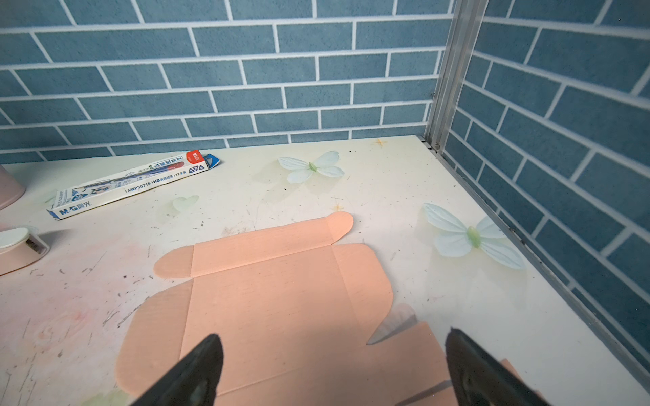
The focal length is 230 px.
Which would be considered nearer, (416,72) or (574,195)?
(574,195)

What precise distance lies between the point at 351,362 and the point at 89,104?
560mm

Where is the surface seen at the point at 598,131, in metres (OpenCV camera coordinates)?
(0.263, -0.075, 0.226)

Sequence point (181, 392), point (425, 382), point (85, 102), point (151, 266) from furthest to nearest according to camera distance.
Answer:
point (85, 102) → point (151, 266) → point (425, 382) → point (181, 392)

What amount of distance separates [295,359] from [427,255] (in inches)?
6.25

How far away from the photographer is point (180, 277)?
224 mm

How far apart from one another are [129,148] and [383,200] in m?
0.493

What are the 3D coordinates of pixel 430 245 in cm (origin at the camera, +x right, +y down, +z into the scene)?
(11.0, 3.4, 25.3)

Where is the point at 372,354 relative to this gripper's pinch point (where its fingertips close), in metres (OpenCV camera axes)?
(0.033, 0.049, 0.078)

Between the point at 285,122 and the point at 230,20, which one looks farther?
the point at 285,122

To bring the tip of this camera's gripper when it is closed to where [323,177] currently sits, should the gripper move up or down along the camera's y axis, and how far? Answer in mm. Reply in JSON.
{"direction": "up", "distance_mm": 101}

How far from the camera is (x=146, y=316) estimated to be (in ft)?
0.648

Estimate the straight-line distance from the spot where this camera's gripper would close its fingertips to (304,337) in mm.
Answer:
100

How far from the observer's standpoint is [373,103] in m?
0.450

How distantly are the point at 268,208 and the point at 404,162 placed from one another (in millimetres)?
232

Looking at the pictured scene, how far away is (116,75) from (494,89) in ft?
1.962

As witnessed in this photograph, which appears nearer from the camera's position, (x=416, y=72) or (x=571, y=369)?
(x=571, y=369)

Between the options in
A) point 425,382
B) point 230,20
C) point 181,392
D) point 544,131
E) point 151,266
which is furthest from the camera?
point 230,20

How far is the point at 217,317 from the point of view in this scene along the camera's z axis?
19.6cm

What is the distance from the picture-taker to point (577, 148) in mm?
245

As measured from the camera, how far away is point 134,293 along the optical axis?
21.6 cm

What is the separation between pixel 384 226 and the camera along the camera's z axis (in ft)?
0.902

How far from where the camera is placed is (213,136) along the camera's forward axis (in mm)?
452

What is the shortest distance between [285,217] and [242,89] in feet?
0.854

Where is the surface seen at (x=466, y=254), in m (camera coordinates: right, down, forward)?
(0.144, 0.041, 0.244)

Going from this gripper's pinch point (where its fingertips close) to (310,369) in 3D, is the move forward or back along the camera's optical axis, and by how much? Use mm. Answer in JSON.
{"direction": "forward", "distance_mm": 72}

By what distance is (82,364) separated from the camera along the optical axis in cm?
17.3
